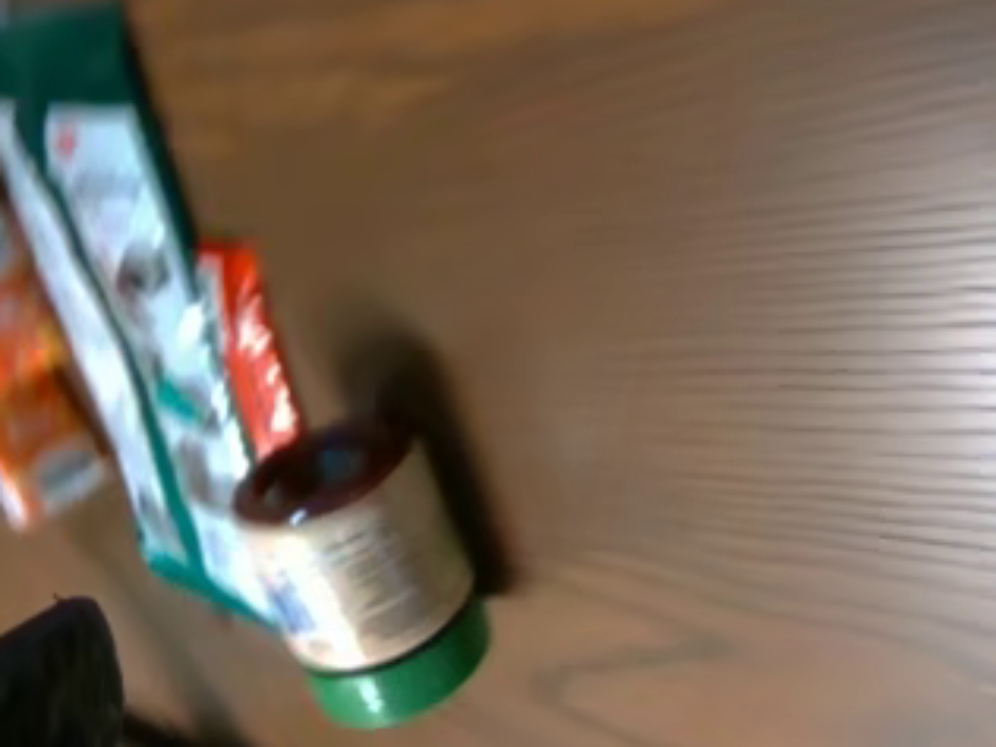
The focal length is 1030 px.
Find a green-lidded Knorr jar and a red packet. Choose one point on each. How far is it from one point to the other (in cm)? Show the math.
Green-lidded Knorr jar: pixel (357, 550), depth ≈ 32.4 cm
Red packet: pixel (231, 266), depth ≈ 37.8 cm
Difference in the image plane ≈ 10.9 cm
Depth difference = 37.8 − 32.4 = 5.4 cm
Total distance = √(difference in the image plane² + depth difference²) = √(10.9² + 5.4²) = 12.2 cm
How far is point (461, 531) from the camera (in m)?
0.371
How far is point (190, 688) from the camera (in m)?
0.656
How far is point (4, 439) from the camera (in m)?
0.516
